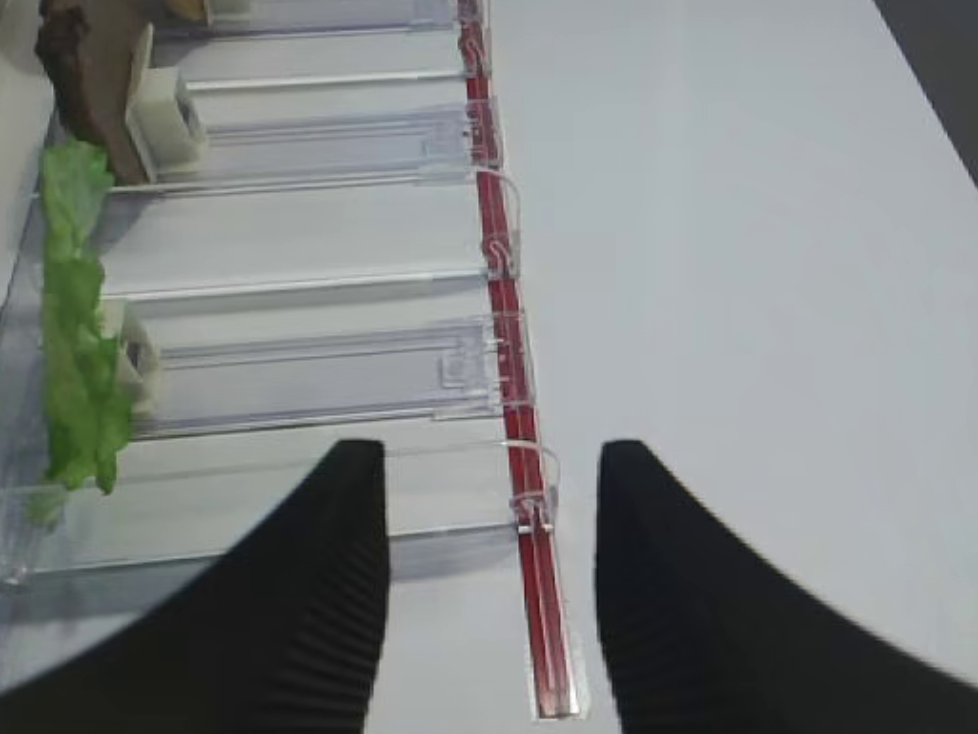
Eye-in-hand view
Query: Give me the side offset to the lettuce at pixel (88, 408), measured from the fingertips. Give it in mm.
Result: left by 110 millimetres
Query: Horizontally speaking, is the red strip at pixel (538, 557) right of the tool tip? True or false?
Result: true
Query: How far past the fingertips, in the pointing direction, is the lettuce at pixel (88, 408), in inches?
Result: 4.7 inches
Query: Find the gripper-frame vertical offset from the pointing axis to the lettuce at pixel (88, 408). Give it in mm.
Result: down by 54 millimetres
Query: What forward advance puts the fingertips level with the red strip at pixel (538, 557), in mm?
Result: 140 millimetres
